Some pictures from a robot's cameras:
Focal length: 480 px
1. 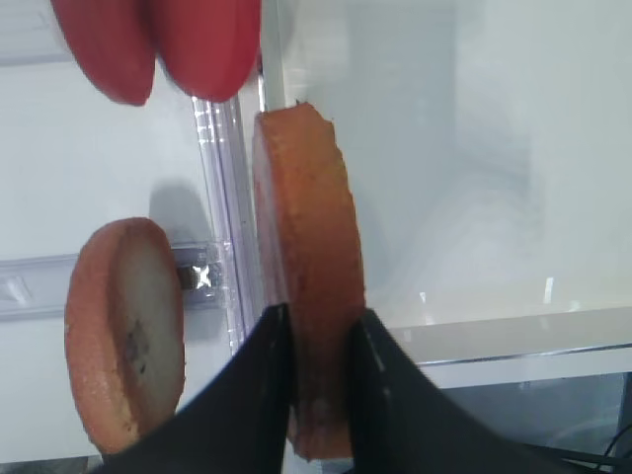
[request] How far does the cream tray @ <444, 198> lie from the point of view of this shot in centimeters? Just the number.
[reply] 25.4
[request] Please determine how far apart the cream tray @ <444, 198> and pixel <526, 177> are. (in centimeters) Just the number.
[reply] 4.3
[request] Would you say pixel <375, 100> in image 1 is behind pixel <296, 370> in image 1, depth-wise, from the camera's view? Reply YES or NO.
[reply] YES
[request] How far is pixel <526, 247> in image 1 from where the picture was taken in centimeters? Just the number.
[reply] 26.5
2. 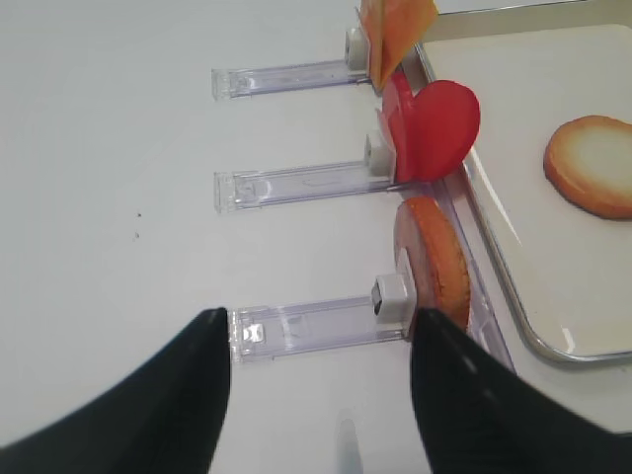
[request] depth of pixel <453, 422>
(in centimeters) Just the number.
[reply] 8.9
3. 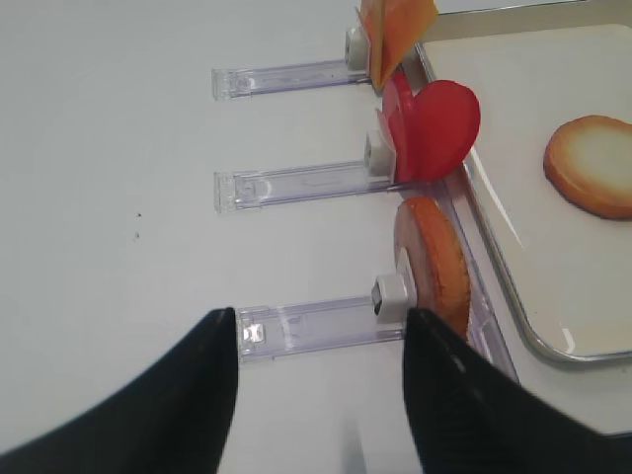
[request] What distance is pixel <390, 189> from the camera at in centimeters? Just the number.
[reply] 40.2
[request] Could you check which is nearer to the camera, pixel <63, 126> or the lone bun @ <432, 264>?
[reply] lone bun @ <432, 264>
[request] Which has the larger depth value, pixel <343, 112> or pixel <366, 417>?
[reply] pixel <343, 112>
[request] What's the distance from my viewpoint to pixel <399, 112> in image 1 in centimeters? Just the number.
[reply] 23.9
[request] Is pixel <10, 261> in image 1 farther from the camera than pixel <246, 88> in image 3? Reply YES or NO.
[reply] NO
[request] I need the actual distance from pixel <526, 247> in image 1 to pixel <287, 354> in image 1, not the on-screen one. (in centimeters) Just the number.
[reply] 20.3
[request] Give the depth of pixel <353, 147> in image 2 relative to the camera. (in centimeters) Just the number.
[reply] 43.1
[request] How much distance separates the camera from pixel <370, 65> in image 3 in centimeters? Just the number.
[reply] 46.3
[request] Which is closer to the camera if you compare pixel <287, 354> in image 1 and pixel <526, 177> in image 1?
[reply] pixel <287, 354> in image 1
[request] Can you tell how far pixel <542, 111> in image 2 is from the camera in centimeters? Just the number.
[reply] 44.6
